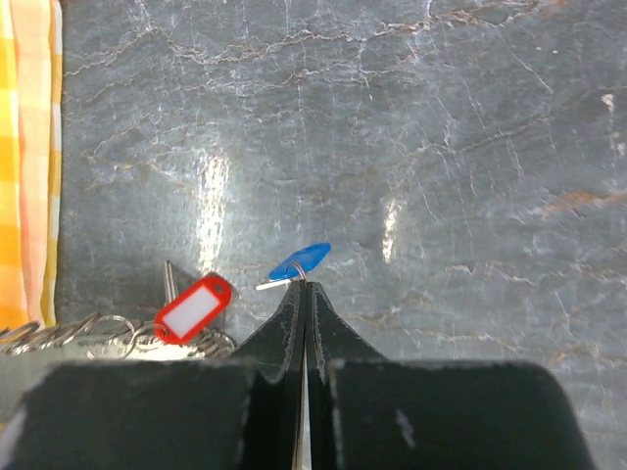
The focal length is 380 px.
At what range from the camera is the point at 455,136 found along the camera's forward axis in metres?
0.20

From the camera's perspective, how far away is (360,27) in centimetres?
19.1

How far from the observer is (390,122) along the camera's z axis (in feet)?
0.65

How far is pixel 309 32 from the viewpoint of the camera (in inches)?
7.65

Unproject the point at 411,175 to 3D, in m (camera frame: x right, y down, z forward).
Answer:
(0.053, -0.032, 0.203)

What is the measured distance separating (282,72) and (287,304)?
0.13 m

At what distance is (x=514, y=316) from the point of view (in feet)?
0.69

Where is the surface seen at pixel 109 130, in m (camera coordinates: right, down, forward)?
(-0.115, -0.060, 0.216)

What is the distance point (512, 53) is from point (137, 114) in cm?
19.9

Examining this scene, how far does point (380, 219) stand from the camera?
0.686 feet

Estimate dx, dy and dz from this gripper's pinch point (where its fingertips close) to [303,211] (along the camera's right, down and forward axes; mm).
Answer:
(-3, -34, 64)

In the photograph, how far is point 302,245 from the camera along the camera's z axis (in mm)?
217

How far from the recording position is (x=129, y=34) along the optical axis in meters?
0.20

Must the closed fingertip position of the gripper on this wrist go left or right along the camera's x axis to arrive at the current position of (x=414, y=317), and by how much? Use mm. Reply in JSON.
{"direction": "right", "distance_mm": 61}

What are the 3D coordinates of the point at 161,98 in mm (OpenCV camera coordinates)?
(-83, -75, 209)

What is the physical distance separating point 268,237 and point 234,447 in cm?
18.9

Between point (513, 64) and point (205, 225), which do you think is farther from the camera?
point (205, 225)

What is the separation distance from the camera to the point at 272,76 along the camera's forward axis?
200 millimetres

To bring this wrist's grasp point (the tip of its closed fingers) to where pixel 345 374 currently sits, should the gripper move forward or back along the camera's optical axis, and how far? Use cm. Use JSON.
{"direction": "back", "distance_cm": 11.6}

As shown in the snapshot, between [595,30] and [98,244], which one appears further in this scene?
[98,244]

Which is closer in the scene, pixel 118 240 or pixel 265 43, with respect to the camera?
pixel 265 43

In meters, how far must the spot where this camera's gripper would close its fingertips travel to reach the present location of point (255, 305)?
0.09

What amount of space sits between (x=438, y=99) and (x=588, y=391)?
0.18m

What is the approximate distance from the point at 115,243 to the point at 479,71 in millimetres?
223

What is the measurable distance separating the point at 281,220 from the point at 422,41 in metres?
0.12
